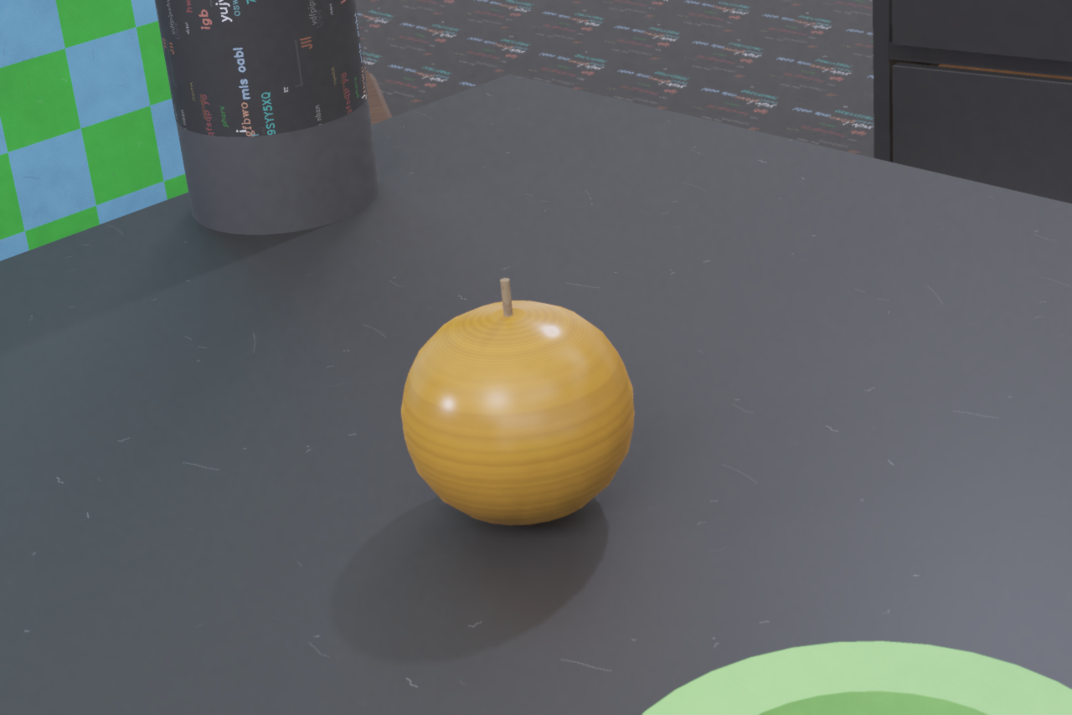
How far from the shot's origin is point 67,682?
0.473 m

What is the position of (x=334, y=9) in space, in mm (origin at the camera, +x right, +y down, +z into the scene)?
(-76, -131, 718)

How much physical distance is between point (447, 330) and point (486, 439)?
0.121 feet

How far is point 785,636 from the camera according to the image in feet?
1.524

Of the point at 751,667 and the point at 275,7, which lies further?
the point at 275,7

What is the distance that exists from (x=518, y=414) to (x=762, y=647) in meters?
0.086

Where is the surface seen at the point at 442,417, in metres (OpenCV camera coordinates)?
(-0.024, 0.016, 0.495)

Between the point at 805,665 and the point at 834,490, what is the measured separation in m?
0.120

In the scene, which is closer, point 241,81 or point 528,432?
point 528,432

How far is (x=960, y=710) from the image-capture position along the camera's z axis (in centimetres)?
39.6

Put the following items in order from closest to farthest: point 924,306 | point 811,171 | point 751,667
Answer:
point 751,667
point 924,306
point 811,171

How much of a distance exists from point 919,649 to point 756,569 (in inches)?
3.29

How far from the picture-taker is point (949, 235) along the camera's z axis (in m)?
0.680

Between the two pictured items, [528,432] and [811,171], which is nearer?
[528,432]

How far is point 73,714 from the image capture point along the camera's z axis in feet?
1.511

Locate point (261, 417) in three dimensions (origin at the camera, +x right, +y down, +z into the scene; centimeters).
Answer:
(-8.6, 1.9, 59.6)

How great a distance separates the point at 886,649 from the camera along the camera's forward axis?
41.5cm

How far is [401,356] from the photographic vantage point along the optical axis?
62.8 cm

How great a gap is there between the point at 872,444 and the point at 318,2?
28.8cm

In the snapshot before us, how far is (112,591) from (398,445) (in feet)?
0.332

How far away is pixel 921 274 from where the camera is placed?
652 millimetres

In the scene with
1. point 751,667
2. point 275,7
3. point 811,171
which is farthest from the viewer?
point 811,171

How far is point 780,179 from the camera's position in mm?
744
